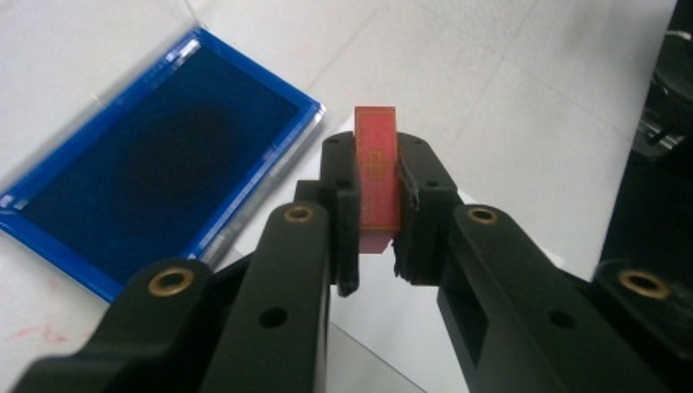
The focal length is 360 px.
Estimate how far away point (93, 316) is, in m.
0.15
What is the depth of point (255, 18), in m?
0.22
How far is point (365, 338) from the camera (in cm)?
17.0
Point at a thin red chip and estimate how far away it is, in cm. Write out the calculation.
Pixel: (376, 125)
Edge pixels: (374, 106), (380, 252)
Span in pixels = √((380 − 374)² + (252 − 106)²) = 146 px
Physical span ≈ 4.5 cm
Distance from the camera = focal length × physical span ÷ span in pixels = 360 × 4.5 ÷ 146 = 11.1 cm
